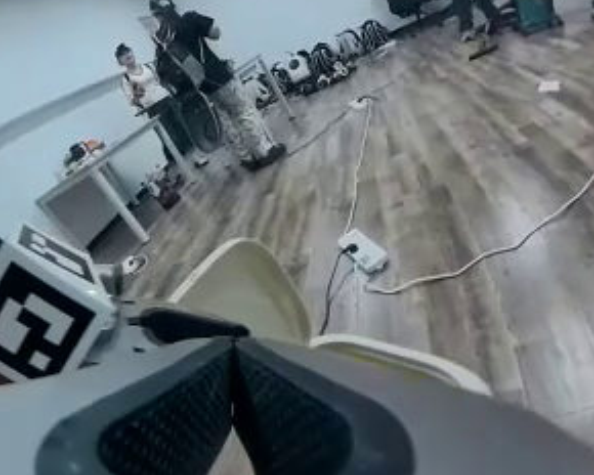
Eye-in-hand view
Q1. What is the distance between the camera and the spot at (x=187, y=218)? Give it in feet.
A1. 7.4 feet

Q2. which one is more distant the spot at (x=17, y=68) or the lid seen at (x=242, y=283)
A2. the spot at (x=17, y=68)

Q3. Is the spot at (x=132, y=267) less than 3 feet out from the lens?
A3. no

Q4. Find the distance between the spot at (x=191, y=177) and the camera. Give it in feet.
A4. 9.5 feet

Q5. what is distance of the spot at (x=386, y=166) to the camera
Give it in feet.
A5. 5.1 feet

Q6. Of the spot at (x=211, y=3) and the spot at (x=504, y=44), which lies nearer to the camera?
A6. the spot at (x=504, y=44)

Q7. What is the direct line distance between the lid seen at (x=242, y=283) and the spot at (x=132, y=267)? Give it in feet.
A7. 6.4 feet

